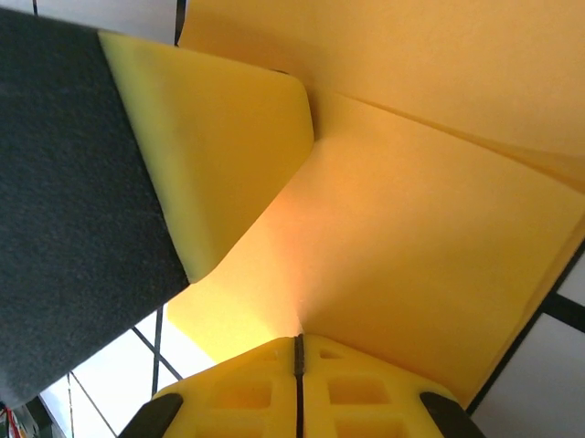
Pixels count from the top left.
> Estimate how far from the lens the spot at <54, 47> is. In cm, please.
Roughly 3.9 centimetres
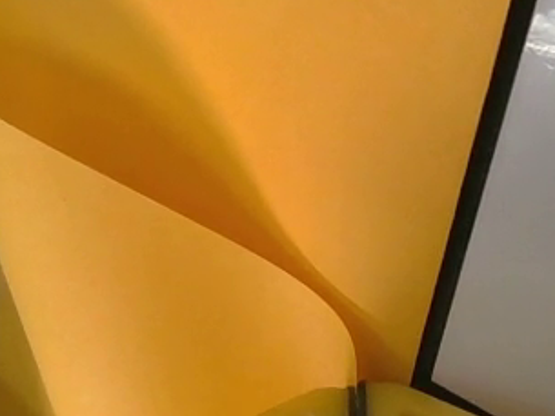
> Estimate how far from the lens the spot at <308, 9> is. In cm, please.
Roughly 9.0 centimetres
